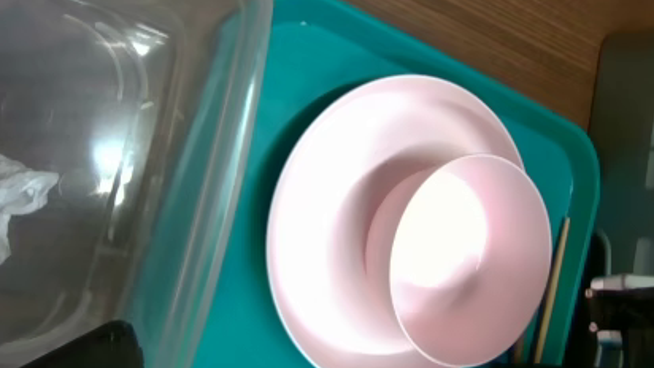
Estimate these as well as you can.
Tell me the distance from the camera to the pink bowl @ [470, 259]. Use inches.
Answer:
13.4
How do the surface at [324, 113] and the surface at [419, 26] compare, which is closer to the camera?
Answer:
surface at [324, 113]
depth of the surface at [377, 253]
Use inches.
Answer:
11.8
